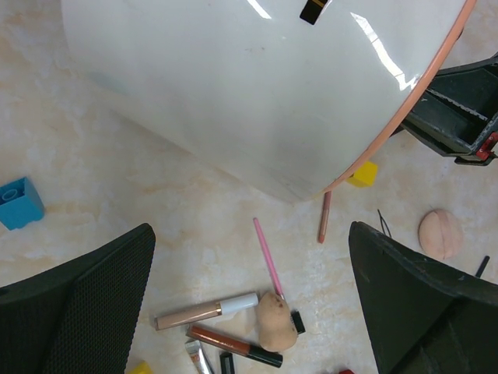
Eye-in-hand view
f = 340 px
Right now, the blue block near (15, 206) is 256 mm from the gripper tips.
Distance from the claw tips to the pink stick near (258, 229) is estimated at 220 mm.
